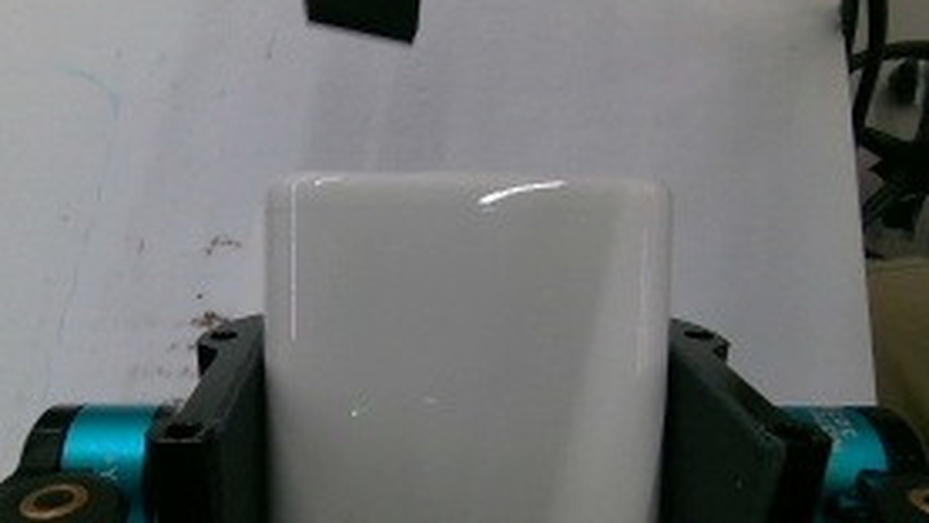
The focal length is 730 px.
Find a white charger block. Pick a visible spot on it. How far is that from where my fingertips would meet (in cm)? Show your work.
Where the fingertips would meet: pixel (451, 410), depth ≈ 11.4 cm
White charger block: pixel (471, 286), depth ≈ 8.7 cm
Ahead = object depth - fingertip depth = 8.7 - 11.4 = -2.7 cm
Right of the fingertips ≈ 0.0 cm
Down from the fingertips ≈ -1.7 cm
Straight-line distance = sqrt(ahead^2 + right^2 + down^2) = sqrt((-2.7)^2 + 0.0^2 + (-1.7)^2) = 3.2 cm
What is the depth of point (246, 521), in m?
0.085
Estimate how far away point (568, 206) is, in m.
0.086
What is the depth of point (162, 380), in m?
0.277
